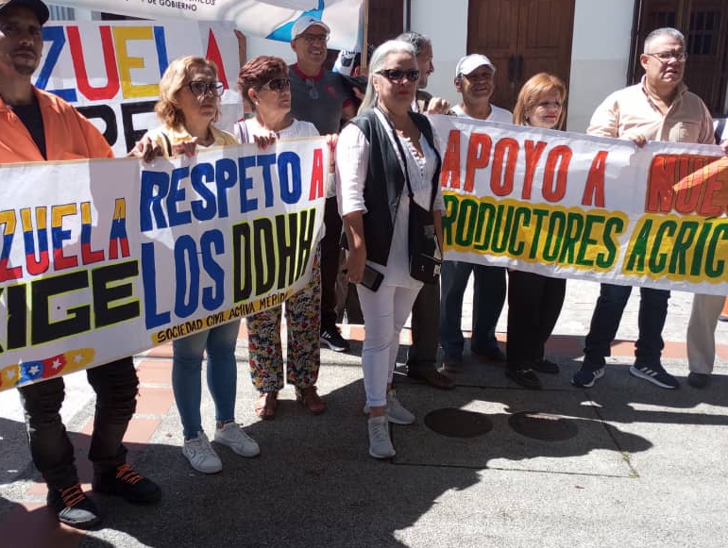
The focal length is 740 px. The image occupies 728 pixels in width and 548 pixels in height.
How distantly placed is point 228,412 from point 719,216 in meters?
2.76

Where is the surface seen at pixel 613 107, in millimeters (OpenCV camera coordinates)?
(1407, -937, 4180)

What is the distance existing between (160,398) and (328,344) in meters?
1.23

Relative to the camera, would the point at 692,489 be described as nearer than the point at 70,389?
Yes

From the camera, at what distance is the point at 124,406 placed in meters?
2.92

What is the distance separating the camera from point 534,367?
15.0 ft

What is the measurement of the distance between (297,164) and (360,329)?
6.65 ft

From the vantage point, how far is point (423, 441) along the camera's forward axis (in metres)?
3.64

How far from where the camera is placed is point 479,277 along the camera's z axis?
464 cm

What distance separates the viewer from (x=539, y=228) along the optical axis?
4.09 m

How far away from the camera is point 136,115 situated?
12.8 feet

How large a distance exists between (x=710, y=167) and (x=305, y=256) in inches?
86.6

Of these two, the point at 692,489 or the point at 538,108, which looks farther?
the point at 538,108

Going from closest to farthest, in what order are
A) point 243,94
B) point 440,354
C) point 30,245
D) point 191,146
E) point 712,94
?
point 30,245, point 191,146, point 243,94, point 440,354, point 712,94

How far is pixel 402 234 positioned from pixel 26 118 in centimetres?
157

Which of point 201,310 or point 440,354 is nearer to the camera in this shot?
point 201,310

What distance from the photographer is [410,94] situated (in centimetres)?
320

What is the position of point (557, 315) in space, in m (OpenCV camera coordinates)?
(1.17, 0.25, 4.46)

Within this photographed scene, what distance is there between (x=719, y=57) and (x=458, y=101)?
3729 millimetres

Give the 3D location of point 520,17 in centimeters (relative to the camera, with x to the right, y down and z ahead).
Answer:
(224, -367, 1063)

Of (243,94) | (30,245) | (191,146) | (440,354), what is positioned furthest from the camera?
(440,354)

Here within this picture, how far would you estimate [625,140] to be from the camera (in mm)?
3923

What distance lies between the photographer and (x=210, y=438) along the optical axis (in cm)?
364
